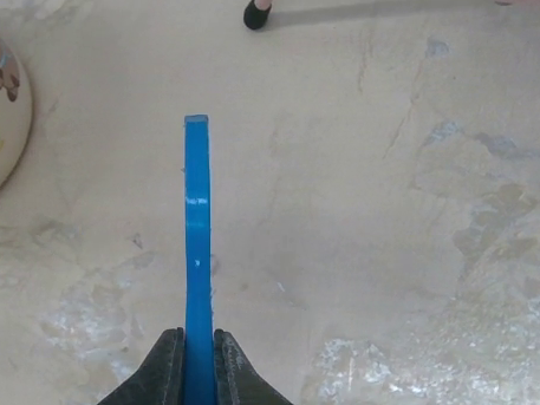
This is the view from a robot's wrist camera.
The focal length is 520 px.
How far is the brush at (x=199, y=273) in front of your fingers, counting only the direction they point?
23 mm
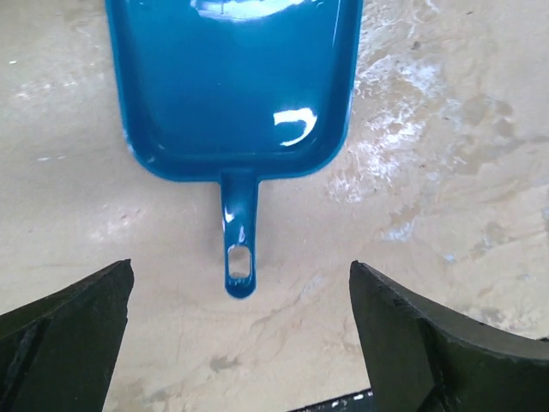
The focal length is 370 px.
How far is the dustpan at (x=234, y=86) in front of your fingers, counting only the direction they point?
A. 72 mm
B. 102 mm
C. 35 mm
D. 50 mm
B
